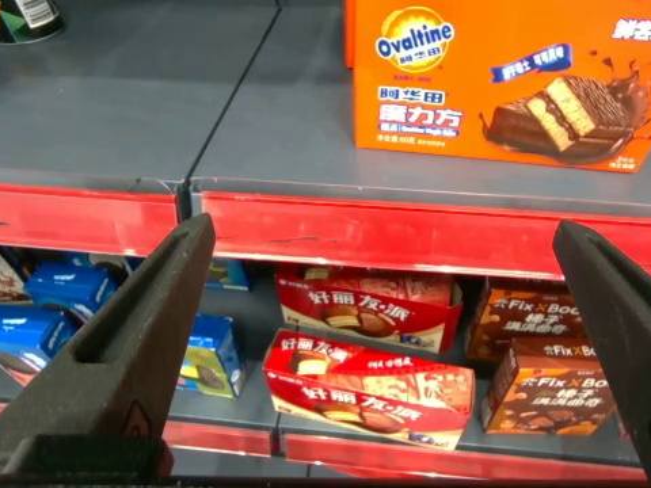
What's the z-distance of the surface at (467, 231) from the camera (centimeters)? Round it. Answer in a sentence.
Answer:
Relative to the camera, the surface at (467, 231) sits at a depth of 25 centimeters.
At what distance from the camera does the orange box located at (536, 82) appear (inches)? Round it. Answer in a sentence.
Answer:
The orange box located at (536, 82) appears at a camera distance of 9 inches.
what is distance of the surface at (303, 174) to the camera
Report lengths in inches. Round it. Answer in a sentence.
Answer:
Measured from the camera, the surface at (303, 174) is 10 inches away.
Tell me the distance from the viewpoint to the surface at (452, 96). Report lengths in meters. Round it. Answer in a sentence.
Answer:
Along the camera's viewing axis, the surface at (452, 96) is 0.24 meters out.
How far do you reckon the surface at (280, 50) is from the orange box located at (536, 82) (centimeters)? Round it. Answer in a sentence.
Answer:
In the real scene, the surface at (280, 50) and the orange box located at (536, 82) are separated by 24 centimeters, point to point.
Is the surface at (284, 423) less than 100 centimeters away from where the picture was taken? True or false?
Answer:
true
